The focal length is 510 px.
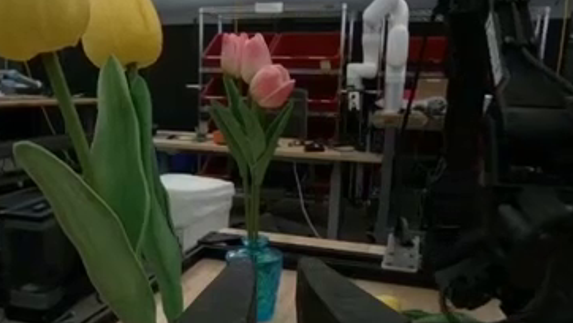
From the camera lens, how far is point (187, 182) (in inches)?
96.17

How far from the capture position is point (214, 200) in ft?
7.735

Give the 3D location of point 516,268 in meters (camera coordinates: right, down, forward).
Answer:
(0.197, 0.093, 0.457)

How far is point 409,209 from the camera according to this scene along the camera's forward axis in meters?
0.771

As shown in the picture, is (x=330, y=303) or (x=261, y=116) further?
(x=261, y=116)

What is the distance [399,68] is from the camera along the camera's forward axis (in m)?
2.481

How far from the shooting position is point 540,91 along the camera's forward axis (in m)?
0.509

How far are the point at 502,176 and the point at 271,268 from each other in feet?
0.914

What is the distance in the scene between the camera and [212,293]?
84mm

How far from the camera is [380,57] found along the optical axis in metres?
2.550

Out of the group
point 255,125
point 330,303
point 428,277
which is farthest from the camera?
point 428,277

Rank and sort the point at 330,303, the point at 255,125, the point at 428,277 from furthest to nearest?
1. the point at 428,277
2. the point at 255,125
3. the point at 330,303

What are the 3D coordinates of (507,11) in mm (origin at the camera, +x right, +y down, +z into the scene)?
(227, -154, 565)

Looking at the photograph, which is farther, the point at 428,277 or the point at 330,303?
the point at 428,277

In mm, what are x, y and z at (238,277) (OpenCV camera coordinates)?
(-9, 22, 93)

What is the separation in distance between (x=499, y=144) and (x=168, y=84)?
12.793 feet

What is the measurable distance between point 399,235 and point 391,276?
0.062m

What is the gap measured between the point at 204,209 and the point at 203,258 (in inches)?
61.02

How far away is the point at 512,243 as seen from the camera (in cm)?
45.0

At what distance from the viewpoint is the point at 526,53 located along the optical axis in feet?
1.751

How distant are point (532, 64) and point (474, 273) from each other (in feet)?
0.697

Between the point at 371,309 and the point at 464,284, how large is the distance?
1.622ft
